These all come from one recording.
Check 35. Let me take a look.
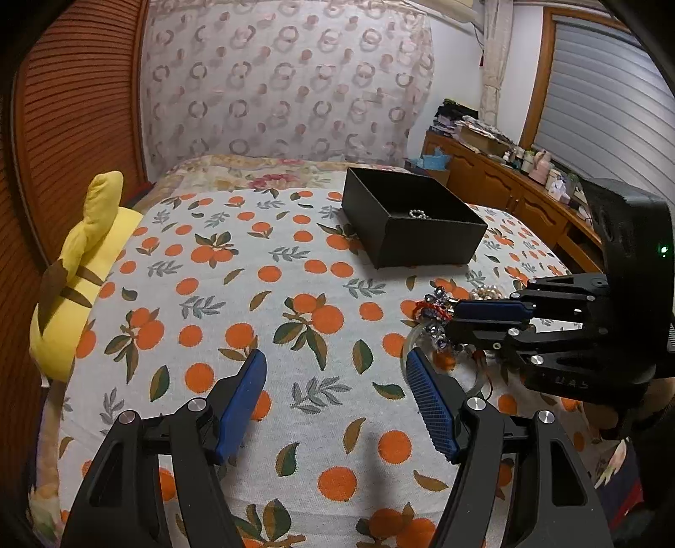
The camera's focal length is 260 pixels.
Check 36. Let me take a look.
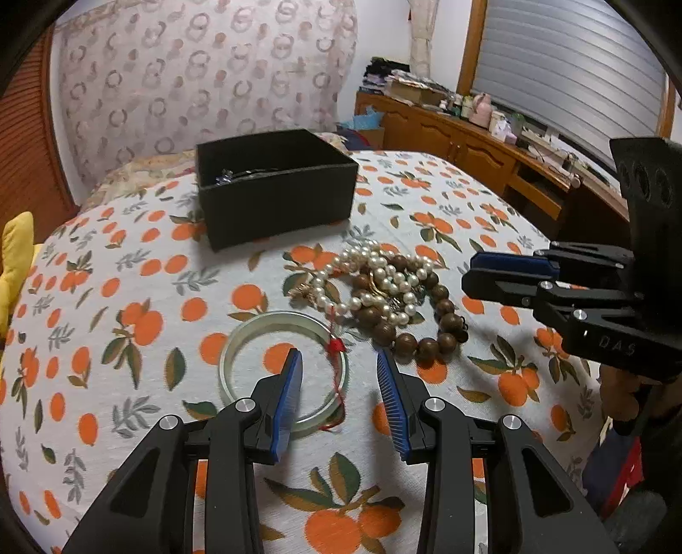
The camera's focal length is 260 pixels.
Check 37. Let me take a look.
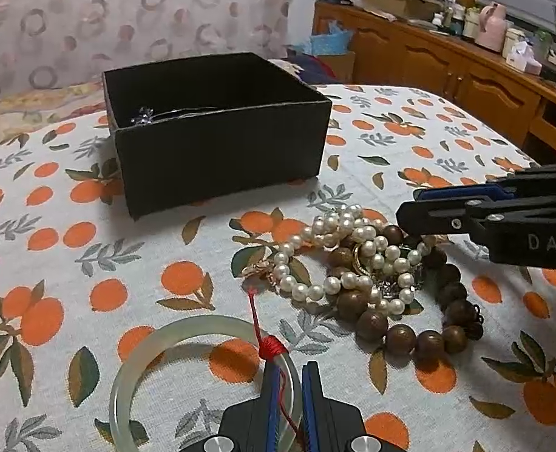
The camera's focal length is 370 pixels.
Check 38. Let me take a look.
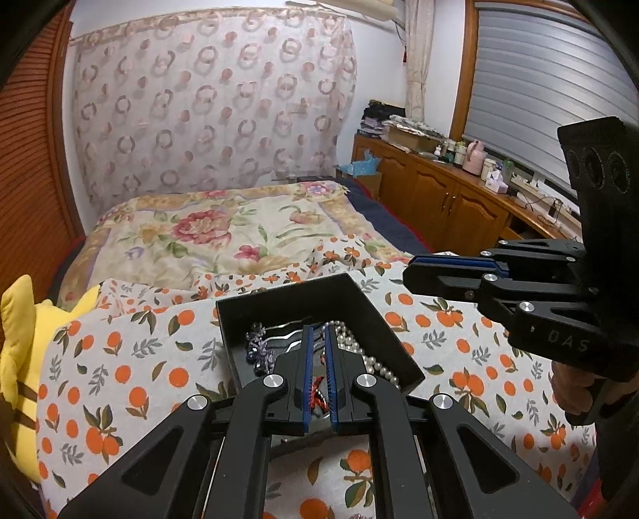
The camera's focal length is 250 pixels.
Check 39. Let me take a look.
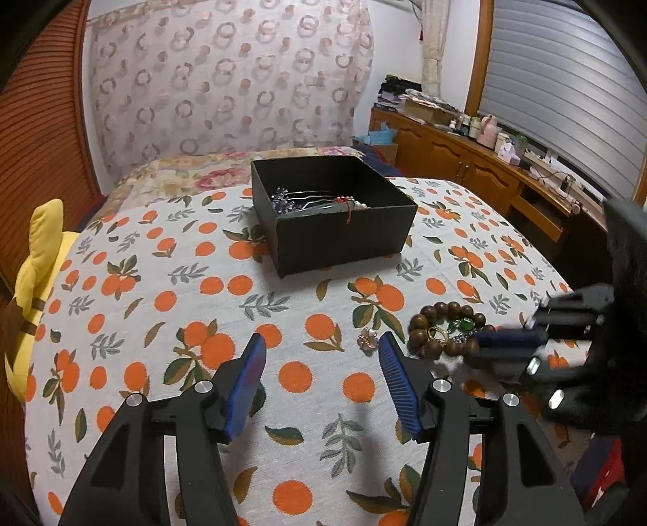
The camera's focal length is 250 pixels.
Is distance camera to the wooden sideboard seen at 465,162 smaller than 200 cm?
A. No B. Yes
B
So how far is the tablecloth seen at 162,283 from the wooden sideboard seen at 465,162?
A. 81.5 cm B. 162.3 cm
B
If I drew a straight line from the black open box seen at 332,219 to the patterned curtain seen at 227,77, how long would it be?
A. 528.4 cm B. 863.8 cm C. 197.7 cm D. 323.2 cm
C
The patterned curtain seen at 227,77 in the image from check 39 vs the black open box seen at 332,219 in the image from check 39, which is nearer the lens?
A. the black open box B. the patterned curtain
A
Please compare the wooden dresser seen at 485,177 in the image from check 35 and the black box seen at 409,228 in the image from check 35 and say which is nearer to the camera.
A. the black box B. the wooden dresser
A
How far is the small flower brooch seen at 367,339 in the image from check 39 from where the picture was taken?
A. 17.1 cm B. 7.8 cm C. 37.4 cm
A
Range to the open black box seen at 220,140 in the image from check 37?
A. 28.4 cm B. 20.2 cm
B
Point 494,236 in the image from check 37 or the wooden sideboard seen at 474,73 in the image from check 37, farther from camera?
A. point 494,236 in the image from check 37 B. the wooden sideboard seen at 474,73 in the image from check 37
B
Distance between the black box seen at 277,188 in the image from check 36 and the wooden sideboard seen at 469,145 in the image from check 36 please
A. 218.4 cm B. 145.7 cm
B
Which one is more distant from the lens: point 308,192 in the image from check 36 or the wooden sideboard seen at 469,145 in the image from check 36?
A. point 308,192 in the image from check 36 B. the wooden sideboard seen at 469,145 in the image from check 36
B
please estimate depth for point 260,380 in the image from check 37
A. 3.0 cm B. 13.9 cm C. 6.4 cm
B
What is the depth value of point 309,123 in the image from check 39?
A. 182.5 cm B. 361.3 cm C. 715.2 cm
A
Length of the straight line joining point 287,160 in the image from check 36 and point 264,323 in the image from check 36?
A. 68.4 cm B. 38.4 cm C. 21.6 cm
C
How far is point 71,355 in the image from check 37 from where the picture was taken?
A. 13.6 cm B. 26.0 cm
A
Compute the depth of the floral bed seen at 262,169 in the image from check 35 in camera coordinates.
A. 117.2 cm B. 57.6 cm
A
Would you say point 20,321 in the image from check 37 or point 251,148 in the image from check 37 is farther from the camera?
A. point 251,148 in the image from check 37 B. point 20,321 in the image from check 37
A
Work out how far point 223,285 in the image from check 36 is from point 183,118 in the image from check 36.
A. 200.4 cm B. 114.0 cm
A
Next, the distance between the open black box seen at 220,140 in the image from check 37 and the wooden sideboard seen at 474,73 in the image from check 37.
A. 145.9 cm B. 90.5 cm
A
